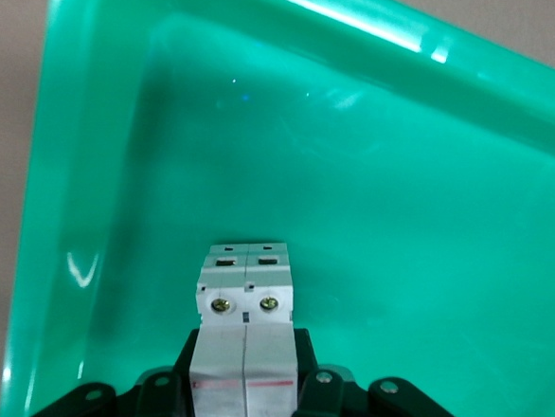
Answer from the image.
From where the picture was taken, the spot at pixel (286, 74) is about 150 mm away.
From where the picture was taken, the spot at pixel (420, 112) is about 158 mm away.
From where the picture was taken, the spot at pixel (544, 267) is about 187 mm away.
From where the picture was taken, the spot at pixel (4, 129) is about 152 mm away.
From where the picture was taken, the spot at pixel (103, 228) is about 168 mm away.
